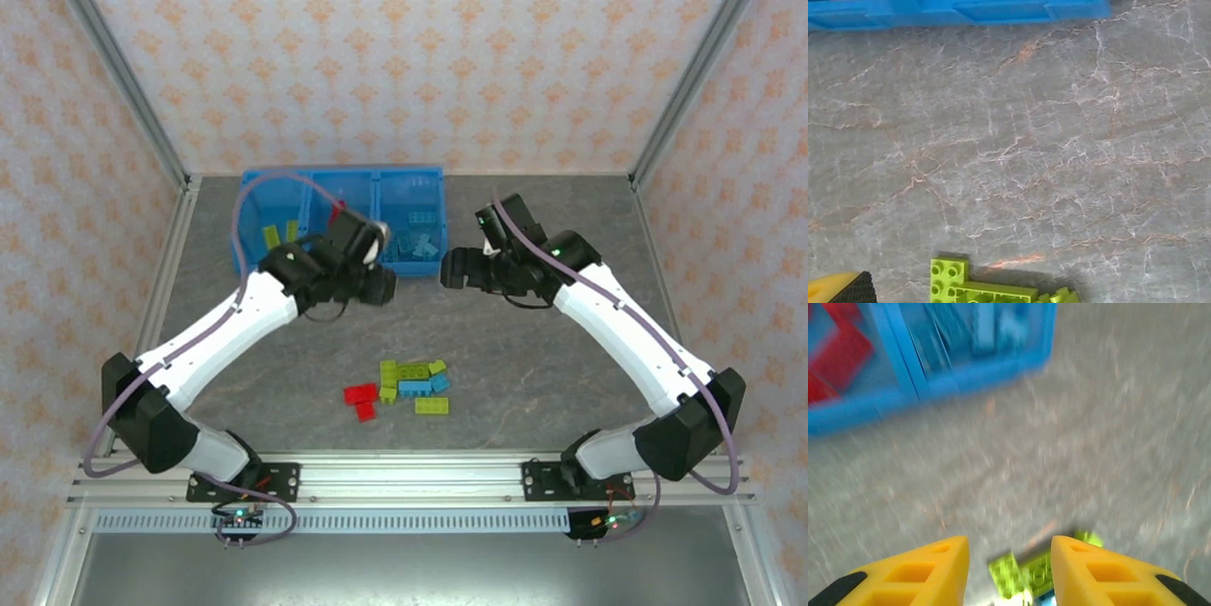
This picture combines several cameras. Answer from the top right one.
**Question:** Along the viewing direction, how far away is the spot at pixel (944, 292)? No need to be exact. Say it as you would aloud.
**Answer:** Three hundred fifty millimetres.

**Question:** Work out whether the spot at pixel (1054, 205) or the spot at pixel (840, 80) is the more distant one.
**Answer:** The spot at pixel (840, 80).

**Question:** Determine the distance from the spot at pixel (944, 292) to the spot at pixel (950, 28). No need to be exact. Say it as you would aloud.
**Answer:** Two hundred twenty-eight millimetres.

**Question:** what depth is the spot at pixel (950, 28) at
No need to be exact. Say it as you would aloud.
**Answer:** Three hundred sixty-eight millimetres.

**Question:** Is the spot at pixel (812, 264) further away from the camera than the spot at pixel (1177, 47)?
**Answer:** Yes.

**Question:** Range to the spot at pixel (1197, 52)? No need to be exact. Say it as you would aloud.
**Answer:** Two hundred eighty-six millimetres.

